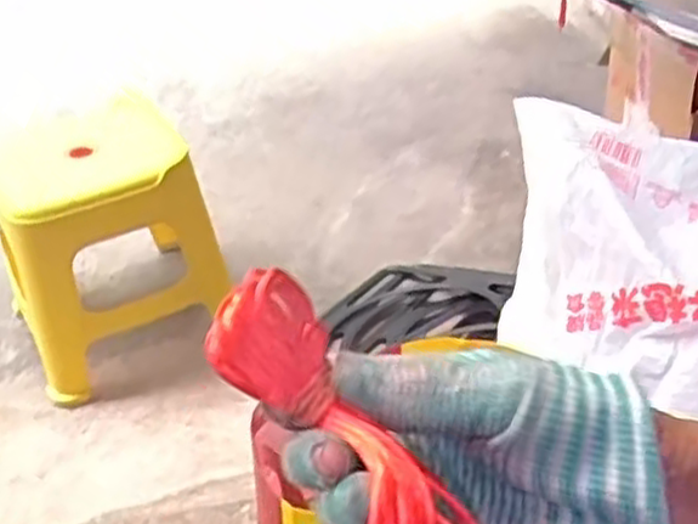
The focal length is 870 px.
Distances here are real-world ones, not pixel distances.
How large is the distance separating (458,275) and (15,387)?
62.2cm

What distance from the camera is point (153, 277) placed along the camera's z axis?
4.581 feet

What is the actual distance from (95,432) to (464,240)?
1.943ft

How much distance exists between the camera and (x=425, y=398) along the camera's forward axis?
0.277m

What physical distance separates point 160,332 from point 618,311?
0.649 m

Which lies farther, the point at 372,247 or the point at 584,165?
the point at 372,247

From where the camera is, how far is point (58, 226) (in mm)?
1051

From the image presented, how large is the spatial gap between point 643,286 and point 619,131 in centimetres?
19.7

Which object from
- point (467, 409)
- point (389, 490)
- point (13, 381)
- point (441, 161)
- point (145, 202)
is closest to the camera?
point (389, 490)

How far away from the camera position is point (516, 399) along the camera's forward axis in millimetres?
274

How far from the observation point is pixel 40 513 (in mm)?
992

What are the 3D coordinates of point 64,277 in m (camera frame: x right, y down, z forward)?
(-0.350, 0.020, 1.080)

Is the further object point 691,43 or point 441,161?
point 441,161

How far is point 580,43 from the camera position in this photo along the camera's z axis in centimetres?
169.5

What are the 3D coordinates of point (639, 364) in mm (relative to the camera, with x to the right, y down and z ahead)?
(253, 89, 759)

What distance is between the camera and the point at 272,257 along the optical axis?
54.51 inches

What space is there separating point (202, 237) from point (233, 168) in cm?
50.0

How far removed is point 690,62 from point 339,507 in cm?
106.2

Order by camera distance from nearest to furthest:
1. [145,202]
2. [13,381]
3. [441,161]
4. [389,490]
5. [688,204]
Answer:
[389,490] < [688,204] < [145,202] < [13,381] < [441,161]

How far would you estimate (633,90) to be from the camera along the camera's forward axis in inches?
51.32

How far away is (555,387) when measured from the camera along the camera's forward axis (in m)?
0.277

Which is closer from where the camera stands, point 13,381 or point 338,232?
point 13,381

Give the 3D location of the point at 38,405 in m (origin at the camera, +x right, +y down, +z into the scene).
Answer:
(-0.409, 0.188, 1.151)
